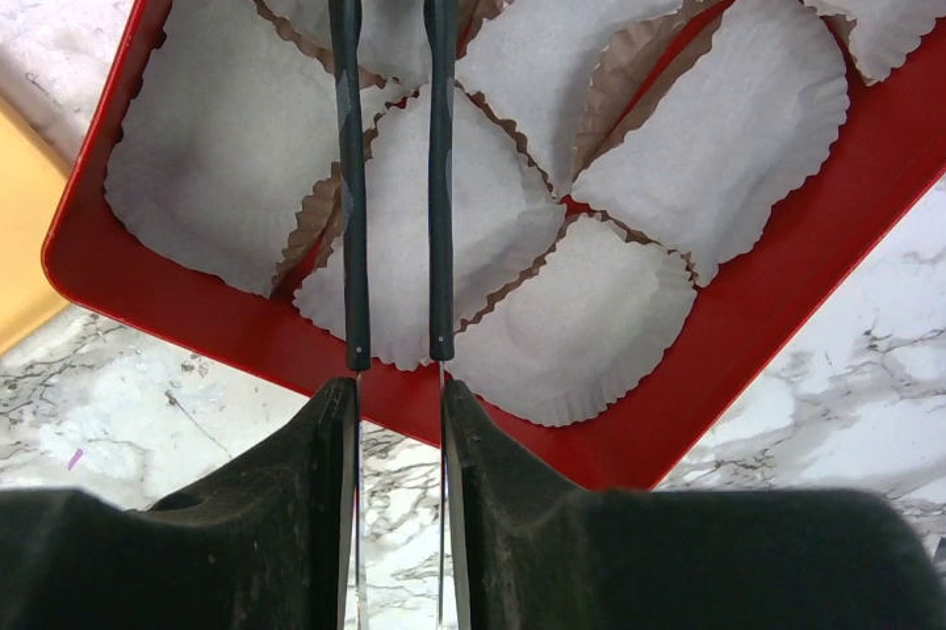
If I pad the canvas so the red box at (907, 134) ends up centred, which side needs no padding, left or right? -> left
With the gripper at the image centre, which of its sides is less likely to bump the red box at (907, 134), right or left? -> left
